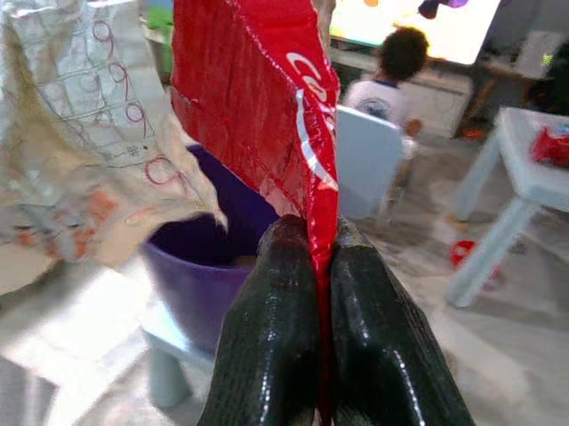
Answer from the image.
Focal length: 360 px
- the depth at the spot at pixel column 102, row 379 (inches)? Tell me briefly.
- Maybe 32.6 inches.
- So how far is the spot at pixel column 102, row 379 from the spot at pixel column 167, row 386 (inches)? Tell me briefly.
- About 7.6 inches apart.
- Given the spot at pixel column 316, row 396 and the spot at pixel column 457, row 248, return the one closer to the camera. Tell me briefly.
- The spot at pixel column 316, row 396, I think.
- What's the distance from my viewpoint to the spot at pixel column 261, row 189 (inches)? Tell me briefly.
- Close to 5.0 inches.
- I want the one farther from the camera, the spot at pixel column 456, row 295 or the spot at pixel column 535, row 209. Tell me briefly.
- The spot at pixel column 456, row 295, by depth.
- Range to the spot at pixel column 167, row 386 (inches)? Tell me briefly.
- Roughly 29.5 inches.
